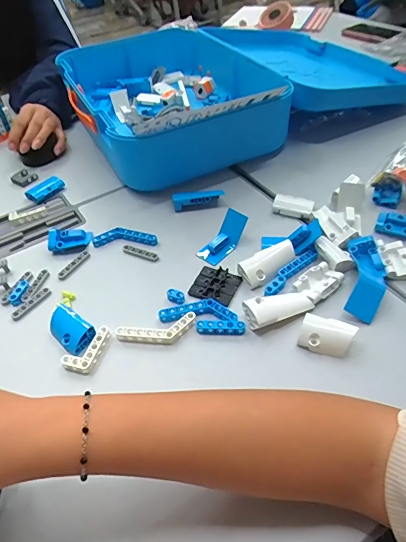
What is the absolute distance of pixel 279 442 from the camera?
0.850 ft

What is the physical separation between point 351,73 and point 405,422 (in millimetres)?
689

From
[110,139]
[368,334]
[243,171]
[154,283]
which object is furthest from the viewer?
[243,171]

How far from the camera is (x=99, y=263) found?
0.483m

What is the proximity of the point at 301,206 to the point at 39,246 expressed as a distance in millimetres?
335

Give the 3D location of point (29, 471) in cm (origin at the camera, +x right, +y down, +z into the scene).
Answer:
(-9.7, 11.2, 22.6)

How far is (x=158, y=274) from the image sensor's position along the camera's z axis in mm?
466

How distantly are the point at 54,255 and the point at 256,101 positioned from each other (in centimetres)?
32.6

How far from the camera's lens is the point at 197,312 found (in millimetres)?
428

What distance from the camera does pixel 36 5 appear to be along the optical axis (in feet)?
2.680

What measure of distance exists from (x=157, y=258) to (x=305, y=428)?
277mm

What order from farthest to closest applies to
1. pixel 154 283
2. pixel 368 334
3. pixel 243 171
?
1. pixel 243 171
2. pixel 154 283
3. pixel 368 334

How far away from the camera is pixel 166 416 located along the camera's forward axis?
10.18 inches

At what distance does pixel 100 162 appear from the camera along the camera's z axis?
0.634 m

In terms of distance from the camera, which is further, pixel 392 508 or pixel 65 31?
pixel 65 31

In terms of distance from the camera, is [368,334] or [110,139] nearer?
[368,334]

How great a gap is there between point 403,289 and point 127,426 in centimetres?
32.8

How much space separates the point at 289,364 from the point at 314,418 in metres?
0.118

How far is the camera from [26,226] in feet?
1.779

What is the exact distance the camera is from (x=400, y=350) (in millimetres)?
392

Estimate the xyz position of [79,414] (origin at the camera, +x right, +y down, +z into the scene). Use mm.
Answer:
(-75, 87, 245)

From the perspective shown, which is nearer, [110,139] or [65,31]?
[110,139]

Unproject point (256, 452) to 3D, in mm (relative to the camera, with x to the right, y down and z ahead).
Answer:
(34, 115, 258)
